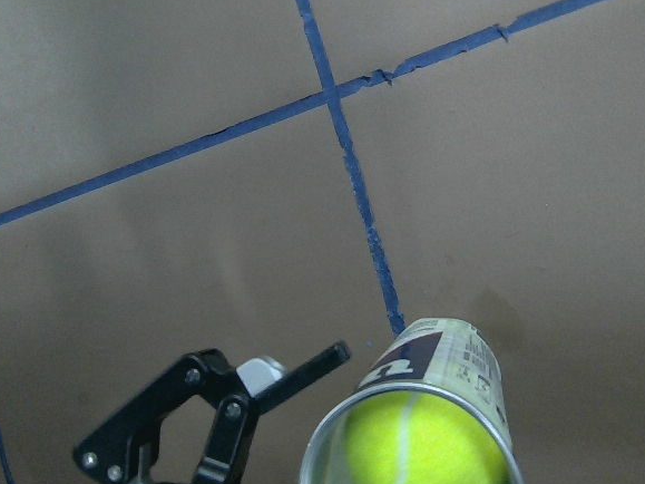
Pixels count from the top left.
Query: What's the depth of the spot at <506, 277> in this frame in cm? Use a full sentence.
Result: The estimated depth of the spot at <506, 277> from the camera is 35.9 cm.
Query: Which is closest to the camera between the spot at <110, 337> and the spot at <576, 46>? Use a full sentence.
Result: Between the spot at <576, 46> and the spot at <110, 337>, the nearer to the camera turns out to be the spot at <576, 46>.
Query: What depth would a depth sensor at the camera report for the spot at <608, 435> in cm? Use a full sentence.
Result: From the viewpoint of this photo, the spot at <608, 435> is 34.8 cm away.
